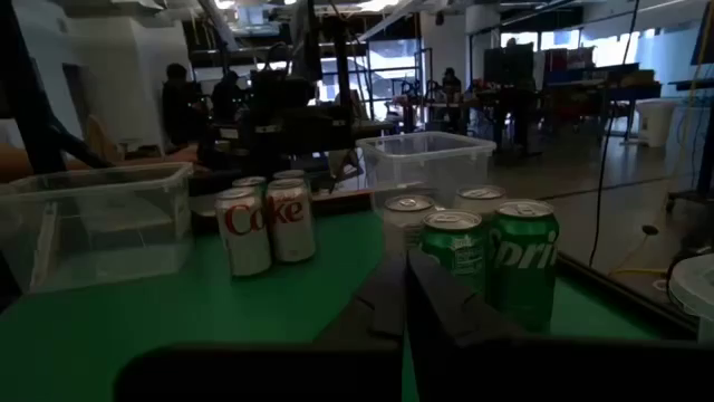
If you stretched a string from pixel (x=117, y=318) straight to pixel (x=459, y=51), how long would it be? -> Approximately 5.80 m.
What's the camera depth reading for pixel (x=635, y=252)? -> Approximately 2.23 m.
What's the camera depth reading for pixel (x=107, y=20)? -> Approximately 4.13 m.
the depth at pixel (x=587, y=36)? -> Approximately 5.08 m.
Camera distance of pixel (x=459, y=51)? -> Approximately 5.42 m.
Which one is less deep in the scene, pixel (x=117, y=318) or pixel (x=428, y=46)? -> Pixel (x=117, y=318).
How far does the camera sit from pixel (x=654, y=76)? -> Approximately 4.69 m.
